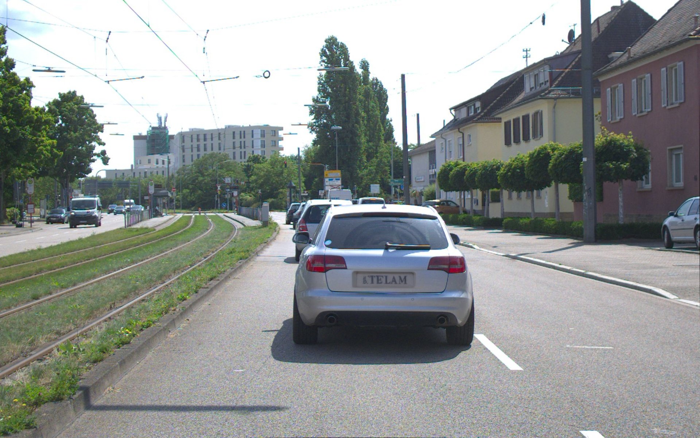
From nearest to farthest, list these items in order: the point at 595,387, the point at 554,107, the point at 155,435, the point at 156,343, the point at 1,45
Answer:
1. the point at 155,435
2. the point at 595,387
3. the point at 156,343
4. the point at 1,45
5. the point at 554,107

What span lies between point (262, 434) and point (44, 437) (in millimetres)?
1423

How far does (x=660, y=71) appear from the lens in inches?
1838

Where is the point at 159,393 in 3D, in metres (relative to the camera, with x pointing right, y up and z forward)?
(-1.47, -1.39, 9.76)

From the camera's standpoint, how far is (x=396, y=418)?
340 inches

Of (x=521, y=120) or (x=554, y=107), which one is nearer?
(x=554, y=107)

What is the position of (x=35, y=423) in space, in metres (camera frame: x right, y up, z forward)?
(-1.88, -1.25, 7.51)

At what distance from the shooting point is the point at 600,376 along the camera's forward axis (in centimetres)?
1108

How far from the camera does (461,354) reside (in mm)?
12361

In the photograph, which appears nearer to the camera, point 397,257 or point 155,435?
point 155,435

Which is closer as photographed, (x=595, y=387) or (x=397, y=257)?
(x=595, y=387)

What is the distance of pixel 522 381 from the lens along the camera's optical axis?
1053 cm

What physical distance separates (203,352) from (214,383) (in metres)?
2.05

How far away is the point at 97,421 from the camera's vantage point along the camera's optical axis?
859cm

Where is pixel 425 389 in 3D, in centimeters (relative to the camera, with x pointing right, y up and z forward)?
(63, -140, 1007)

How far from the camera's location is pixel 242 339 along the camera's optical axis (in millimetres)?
13562

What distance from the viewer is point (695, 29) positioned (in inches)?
1758

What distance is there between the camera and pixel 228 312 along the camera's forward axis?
53.8 ft

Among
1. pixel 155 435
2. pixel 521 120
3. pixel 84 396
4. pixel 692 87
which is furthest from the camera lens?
pixel 521 120

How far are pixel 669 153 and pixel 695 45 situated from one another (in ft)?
16.0

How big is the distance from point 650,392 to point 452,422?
2218mm

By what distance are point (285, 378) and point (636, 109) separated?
1654 inches

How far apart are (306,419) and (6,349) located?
468 cm
